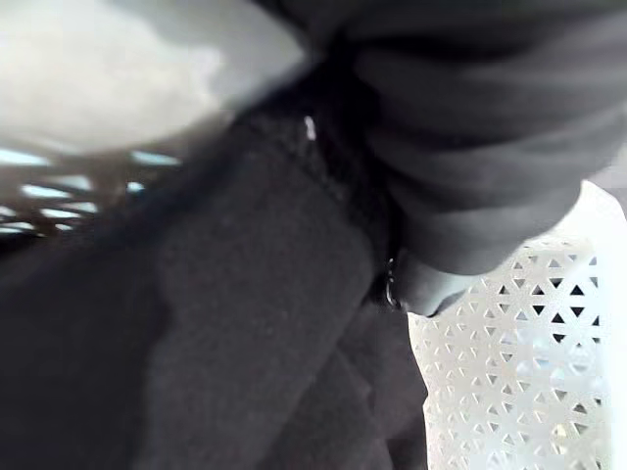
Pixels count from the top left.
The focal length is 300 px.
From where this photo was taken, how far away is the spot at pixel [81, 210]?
approximately 0.07 meters
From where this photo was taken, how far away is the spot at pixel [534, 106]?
approximately 0.04 meters
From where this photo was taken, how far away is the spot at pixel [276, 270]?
approximately 0.06 meters
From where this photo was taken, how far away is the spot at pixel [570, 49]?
approximately 0.04 meters
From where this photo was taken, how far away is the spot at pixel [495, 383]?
approximately 0.15 meters
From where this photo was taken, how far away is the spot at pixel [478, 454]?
approximately 0.15 meters
